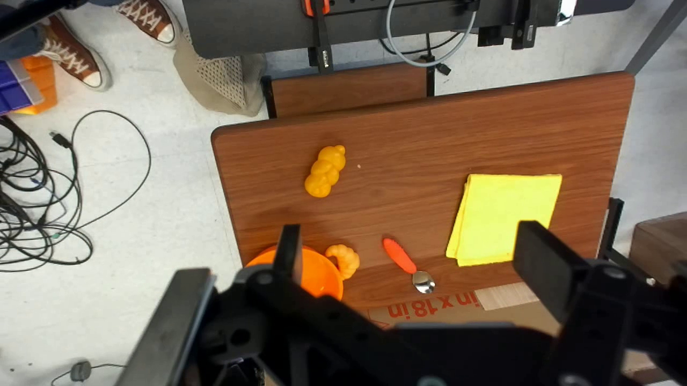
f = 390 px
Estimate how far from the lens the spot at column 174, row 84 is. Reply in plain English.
Looking through the camera, the spot at column 174, row 84 is about 47.7 in away.

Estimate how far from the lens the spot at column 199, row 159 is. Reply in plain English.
Looking through the camera, the spot at column 199, row 159 is about 52.3 in away.

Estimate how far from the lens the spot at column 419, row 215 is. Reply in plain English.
Looking through the camera, the spot at column 419, row 215 is about 24.8 in away.

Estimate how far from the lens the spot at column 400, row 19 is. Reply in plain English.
Looking through the camera, the spot at column 400, row 19 is about 20.6 in away.

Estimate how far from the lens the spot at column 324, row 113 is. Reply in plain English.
Looking through the camera, the spot at column 324, row 113 is about 21.8 in away.

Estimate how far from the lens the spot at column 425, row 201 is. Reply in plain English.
Looking through the camera, the spot at column 425, row 201 is about 24.4 in away.

